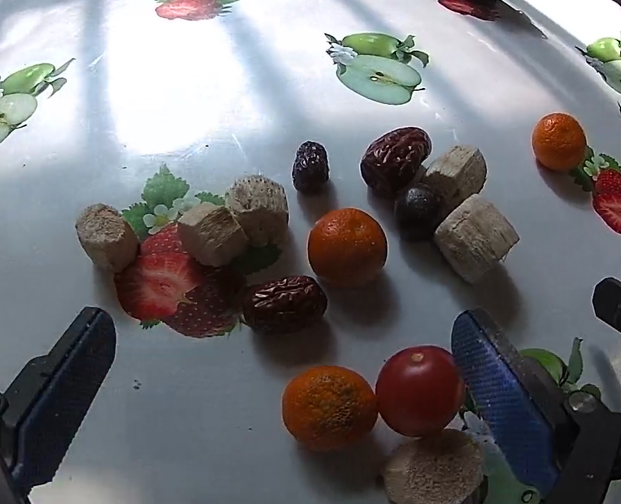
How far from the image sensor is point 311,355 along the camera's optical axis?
0.545 feet

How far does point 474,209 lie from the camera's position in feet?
0.568

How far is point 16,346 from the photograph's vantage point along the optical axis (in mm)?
151

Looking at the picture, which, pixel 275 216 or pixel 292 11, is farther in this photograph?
pixel 292 11

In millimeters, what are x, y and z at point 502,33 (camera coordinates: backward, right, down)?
(-322, 179, -190)

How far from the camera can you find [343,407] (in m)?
0.130

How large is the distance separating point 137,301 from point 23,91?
19.8 cm

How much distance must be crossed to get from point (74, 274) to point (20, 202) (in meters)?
0.062

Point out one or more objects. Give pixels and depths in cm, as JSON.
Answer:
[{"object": "tabletop", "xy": [182, 83], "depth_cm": 24.7}, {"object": "red tomato", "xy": [420, 389], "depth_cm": 12.3}]

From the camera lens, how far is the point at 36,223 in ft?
0.606

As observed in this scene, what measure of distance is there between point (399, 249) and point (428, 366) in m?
0.079

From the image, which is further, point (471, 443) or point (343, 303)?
point (343, 303)

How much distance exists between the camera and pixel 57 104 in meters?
0.232

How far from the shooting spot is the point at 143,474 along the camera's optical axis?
134 mm

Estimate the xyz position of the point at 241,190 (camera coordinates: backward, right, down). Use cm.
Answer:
(-17.3, -2.9, -2.5)

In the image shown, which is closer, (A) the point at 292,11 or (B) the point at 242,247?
(B) the point at 242,247

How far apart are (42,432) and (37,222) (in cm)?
15.4

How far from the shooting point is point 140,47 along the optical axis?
268 millimetres
